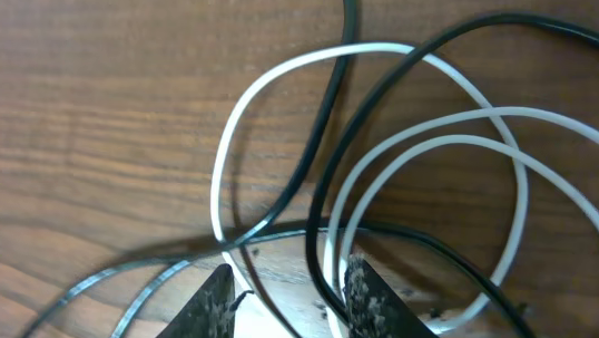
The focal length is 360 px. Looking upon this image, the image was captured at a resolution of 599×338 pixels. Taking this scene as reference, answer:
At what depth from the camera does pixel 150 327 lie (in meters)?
0.158

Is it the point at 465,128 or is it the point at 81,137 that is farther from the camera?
the point at 81,137

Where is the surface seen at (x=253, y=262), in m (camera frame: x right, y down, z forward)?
(-0.019, 0.039, 0.151)

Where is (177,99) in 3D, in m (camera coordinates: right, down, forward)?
(-0.055, -0.031, 0.162)

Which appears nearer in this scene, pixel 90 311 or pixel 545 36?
pixel 545 36

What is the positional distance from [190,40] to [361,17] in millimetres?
76

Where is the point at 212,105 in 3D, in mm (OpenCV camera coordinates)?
(-39, -28, 158)

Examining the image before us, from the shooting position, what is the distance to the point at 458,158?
138 millimetres

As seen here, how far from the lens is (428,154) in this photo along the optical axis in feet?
0.461

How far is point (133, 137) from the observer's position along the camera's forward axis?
165mm

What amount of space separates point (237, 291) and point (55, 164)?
0.111m

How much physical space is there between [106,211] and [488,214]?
0.163m

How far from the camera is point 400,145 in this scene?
143 mm

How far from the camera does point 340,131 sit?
5.80 inches

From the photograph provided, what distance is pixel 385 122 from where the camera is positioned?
0.144 metres

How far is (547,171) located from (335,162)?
0.075 meters

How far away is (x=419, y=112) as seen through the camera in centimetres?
14.2

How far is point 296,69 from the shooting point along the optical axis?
15.2 centimetres

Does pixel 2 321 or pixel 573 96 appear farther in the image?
pixel 2 321

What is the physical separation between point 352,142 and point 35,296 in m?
0.169

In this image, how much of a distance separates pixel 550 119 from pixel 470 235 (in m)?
0.050
